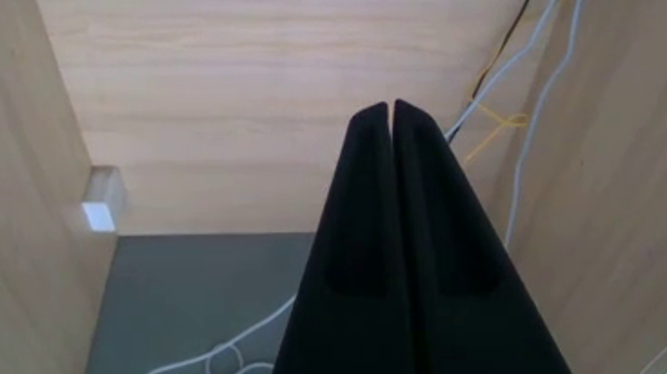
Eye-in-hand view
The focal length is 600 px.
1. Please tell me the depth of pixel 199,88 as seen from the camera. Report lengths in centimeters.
It's 92.3 cm away.
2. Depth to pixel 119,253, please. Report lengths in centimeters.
It's 114.8 cm away.
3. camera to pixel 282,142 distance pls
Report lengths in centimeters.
Pixel 282,142 sits about 102.2 cm away.
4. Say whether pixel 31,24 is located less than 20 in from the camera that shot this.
no
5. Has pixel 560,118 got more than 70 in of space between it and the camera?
no
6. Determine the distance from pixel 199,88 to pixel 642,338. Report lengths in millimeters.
I get 674 mm.
